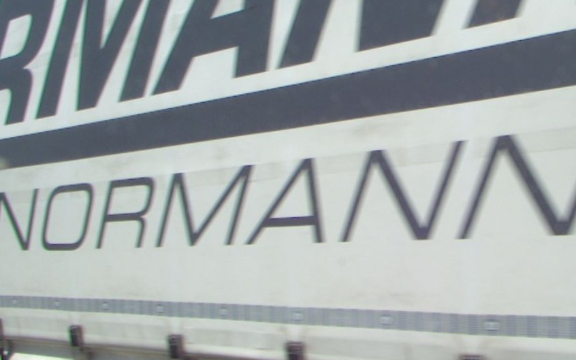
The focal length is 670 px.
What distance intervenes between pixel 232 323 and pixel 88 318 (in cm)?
76

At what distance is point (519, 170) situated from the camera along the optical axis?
1553 millimetres

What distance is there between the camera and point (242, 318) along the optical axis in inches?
84.1

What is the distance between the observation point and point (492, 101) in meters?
1.60

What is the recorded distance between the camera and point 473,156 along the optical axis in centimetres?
164

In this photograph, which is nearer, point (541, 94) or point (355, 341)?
point (541, 94)

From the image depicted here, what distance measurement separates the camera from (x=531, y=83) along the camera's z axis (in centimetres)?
149

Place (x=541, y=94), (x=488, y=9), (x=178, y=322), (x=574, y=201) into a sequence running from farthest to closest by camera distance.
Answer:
(x=178, y=322) > (x=488, y=9) > (x=541, y=94) > (x=574, y=201)

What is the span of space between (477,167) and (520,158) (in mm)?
140

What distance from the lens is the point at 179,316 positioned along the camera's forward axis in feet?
7.48

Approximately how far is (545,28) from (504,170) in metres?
0.33

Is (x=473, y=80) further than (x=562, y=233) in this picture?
Yes

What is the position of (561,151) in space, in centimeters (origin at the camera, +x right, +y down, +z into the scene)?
(59, -6, 140)

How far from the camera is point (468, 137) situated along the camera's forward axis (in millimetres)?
1663

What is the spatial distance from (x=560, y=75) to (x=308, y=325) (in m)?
0.95

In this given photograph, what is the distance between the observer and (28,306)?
3.01m

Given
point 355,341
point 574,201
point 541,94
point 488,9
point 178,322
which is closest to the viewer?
point 574,201

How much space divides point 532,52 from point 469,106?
0.71ft

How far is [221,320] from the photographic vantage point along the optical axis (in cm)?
218

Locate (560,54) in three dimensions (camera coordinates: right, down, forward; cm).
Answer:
(60, -27, 143)

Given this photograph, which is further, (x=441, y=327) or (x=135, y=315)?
(x=135, y=315)

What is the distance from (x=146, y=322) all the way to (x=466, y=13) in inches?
58.2

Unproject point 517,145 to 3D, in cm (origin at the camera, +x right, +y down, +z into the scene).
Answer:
(53, -8, 151)
